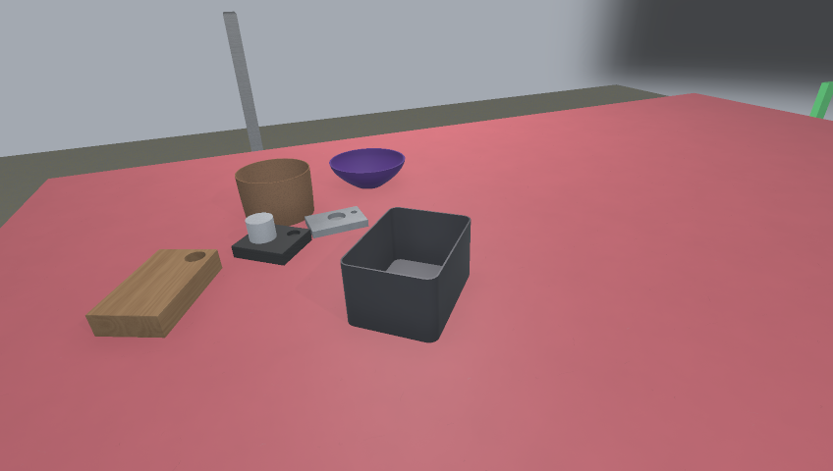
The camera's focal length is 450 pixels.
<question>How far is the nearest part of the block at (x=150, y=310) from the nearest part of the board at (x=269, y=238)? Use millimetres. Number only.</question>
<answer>28</answer>
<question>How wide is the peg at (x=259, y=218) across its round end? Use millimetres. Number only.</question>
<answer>37</answer>
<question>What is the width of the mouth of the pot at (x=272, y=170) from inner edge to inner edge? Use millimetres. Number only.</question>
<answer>112</answer>
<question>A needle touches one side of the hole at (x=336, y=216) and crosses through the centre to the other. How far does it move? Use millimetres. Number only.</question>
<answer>29</answer>
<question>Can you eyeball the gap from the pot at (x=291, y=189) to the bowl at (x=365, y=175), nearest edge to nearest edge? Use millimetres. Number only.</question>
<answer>56</answer>
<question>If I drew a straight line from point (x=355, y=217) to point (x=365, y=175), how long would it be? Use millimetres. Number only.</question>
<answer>107</answer>
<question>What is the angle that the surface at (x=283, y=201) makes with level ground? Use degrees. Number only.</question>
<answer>88</answer>
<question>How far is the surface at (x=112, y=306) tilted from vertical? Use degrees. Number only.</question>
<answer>90</answer>
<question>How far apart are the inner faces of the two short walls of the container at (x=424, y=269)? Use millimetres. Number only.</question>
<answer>143</answer>
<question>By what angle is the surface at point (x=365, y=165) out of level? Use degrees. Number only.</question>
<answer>43</answer>
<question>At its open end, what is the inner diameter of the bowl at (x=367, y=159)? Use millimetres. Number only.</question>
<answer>134</answer>
